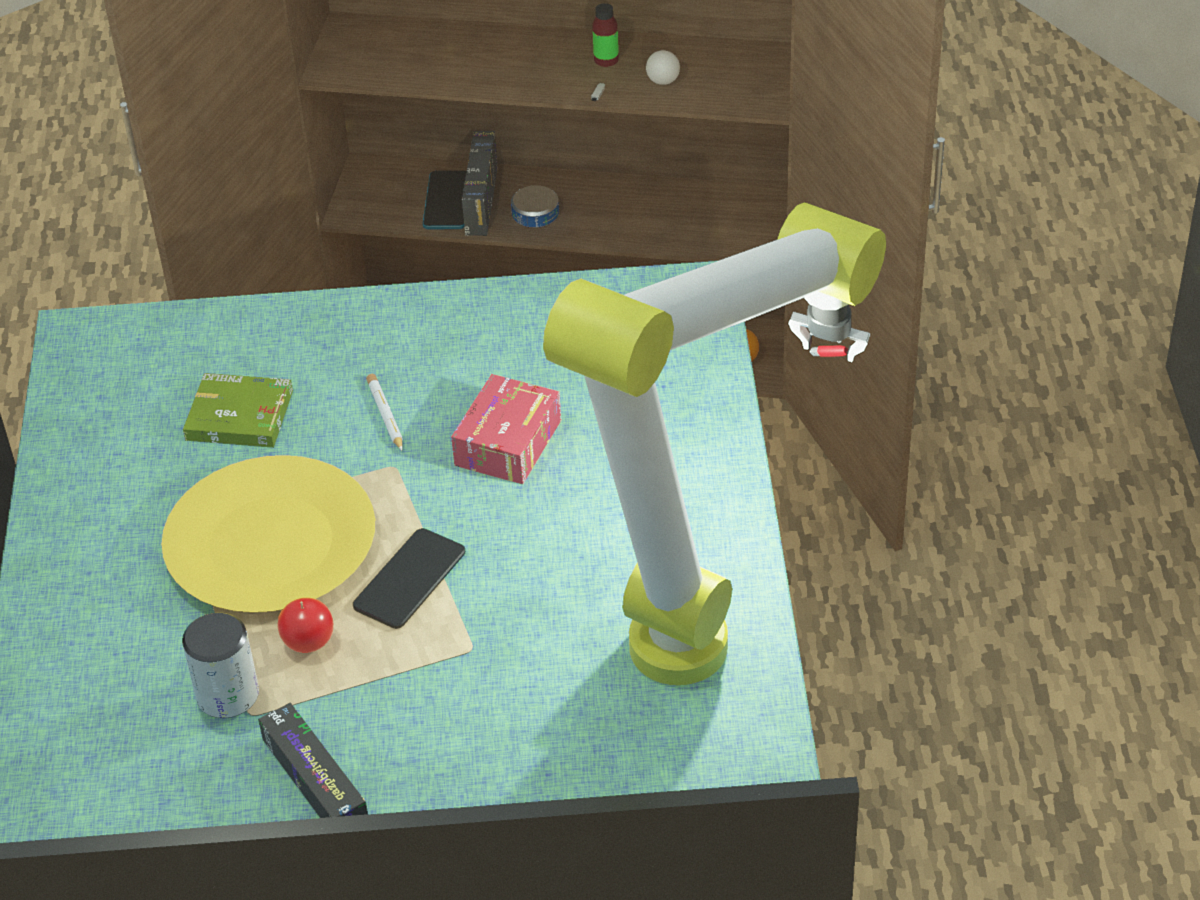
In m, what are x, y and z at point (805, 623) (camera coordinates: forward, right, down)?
(4.030, 0.345, 0.291)

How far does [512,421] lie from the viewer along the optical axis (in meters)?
3.054

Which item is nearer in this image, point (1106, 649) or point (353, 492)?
point (353, 492)

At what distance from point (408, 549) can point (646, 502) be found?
1.669 feet

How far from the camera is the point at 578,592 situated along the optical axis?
2.917 m

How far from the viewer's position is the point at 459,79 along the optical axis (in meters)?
4.078

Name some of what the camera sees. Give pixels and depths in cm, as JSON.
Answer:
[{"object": "phone", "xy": [409, 578], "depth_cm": 293.0}, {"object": "box", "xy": [310, 764], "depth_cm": 269.6}]

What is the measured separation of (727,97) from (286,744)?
169.1 centimetres

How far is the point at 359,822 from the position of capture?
2429mm

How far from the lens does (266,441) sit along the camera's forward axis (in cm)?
310.6

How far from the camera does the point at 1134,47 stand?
5.014m

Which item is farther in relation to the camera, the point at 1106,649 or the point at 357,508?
the point at 1106,649

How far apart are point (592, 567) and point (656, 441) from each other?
50.2 cm

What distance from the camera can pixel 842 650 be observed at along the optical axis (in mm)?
3985

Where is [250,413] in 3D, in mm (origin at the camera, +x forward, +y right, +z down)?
(3128, -456, -48)

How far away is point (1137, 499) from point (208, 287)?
164.6 cm

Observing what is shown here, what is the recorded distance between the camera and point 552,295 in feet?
10.840

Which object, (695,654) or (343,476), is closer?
(695,654)
